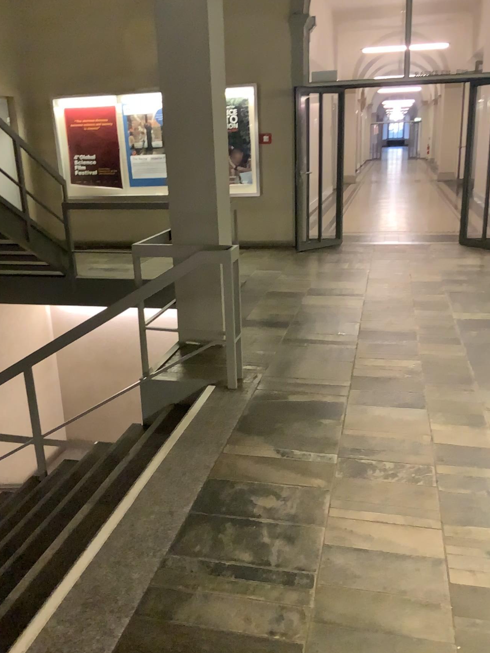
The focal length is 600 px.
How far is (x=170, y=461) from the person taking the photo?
9.92 ft

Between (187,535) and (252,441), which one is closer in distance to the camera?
(187,535)

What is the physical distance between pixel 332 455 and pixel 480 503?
73 centimetres

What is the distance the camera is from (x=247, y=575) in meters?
2.21

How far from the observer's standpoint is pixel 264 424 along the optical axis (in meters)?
3.39

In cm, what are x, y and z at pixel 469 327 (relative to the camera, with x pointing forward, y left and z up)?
(479, -178, -1)

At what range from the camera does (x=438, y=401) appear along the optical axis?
11.7ft

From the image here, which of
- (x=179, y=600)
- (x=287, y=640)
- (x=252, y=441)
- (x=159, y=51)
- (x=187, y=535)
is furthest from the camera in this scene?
(x=159, y=51)

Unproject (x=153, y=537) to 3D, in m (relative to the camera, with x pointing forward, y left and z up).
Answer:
(2.43, 0.37, -0.85)

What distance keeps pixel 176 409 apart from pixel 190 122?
2.01 m

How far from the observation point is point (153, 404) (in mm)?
4038

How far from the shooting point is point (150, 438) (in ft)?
11.8

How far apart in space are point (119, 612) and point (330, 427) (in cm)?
160

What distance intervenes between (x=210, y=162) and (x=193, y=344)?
51.8 inches

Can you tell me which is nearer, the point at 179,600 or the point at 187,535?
the point at 179,600

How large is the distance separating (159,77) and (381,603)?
11.9ft

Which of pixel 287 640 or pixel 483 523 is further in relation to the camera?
pixel 483 523

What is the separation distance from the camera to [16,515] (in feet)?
11.8

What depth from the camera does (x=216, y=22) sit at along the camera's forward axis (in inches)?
164

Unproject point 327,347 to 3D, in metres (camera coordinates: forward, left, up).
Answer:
(4.53, -0.61, -0.16)

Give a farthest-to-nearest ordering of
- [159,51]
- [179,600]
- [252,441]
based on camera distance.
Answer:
1. [159,51]
2. [252,441]
3. [179,600]

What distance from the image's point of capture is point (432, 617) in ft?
6.53

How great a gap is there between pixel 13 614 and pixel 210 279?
2703 mm
